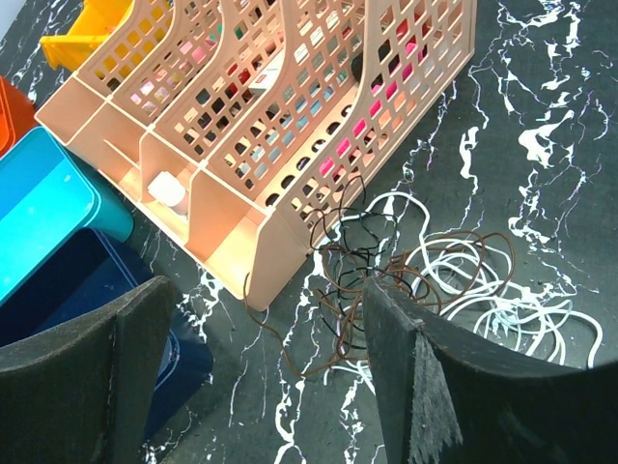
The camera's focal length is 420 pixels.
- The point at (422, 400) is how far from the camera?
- It's 8.7 cm away.
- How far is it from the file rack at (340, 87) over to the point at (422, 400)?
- About 37.7 cm, straight-line.
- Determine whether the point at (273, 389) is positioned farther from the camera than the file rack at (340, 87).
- Nope
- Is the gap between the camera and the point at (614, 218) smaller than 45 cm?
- Yep
